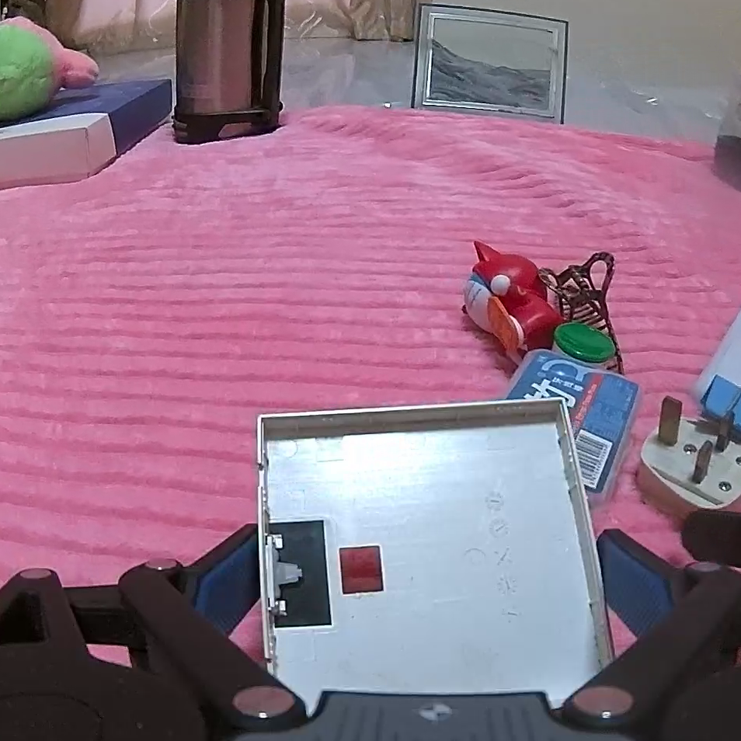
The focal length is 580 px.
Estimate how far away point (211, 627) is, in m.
0.078
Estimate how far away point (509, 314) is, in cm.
28.1
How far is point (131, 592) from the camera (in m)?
0.082
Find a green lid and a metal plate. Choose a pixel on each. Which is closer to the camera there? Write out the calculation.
Green lid: at (580, 342), depth ≈ 26.7 cm
Metal plate: at (468, 499), depth ≈ 14.9 cm
Depths: 14.9 < 26.7
Answer: metal plate
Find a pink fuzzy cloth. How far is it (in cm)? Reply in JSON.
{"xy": [53, 370], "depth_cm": 25.6}
